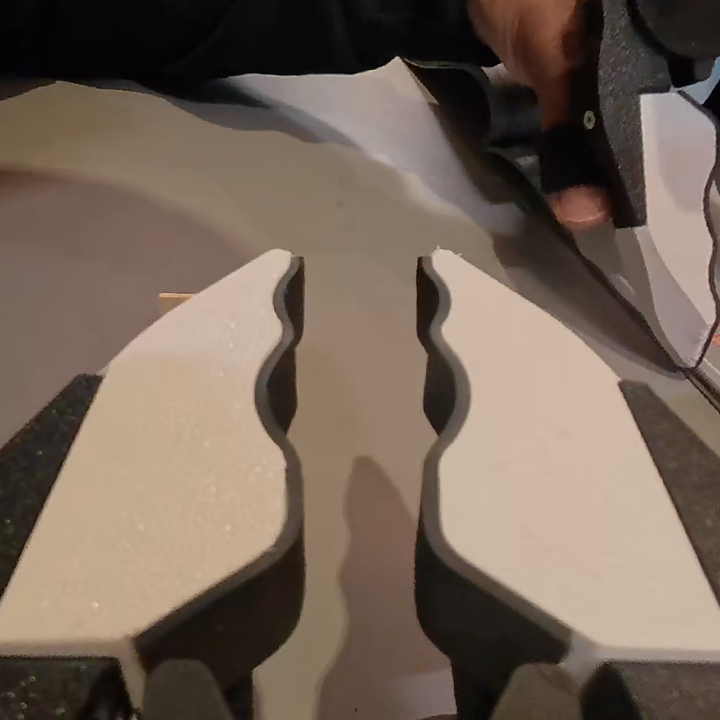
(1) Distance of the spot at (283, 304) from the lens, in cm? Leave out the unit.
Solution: 11.1
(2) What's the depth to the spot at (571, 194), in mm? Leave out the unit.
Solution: 233
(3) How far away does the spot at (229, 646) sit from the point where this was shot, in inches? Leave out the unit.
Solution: 2.9
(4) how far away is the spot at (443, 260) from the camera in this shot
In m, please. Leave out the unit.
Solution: 0.121
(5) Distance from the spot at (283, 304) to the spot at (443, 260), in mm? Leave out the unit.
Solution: 30
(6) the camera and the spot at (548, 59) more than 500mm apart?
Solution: no
